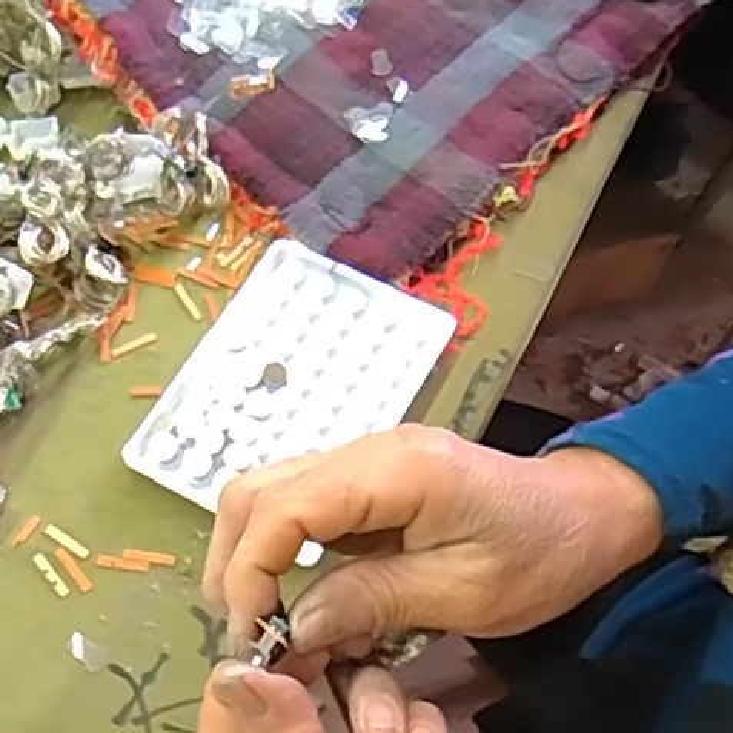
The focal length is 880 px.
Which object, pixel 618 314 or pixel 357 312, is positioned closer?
pixel 357 312

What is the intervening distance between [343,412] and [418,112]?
167mm

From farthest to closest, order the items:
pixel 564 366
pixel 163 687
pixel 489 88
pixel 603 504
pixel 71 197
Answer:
pixel 564 366
pixel 489 88
pixel 71 197
pixel 163 687
pixel 603 504

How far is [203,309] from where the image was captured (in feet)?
1.35

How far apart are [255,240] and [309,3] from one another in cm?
14.4

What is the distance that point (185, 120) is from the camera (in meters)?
0.43

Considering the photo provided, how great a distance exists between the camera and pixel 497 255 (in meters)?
0.43

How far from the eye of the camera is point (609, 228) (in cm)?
131.5

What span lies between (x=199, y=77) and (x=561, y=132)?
18.7 cm

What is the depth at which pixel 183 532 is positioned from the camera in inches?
14.15

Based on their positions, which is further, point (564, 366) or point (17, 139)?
point (564, 366)

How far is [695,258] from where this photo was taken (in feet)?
4.53

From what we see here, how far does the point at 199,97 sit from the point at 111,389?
164 mm

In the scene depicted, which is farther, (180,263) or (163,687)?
(180,263)

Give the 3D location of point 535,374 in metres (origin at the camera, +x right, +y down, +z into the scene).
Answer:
(0.232, 0.011, 1.264)

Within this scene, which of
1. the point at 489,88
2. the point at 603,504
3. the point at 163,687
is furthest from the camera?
the point at 489,88

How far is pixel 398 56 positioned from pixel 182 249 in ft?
0.51

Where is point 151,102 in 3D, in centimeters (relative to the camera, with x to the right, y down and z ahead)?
(-11.1, -13.6, 44.7)

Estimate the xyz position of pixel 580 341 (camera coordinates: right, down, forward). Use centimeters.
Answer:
(29.7, -3.4, 128.4)

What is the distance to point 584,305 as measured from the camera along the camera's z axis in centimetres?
128.2

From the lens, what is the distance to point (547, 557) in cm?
26.4

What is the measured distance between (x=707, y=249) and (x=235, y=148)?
110.7cm

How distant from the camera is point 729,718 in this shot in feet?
0.99
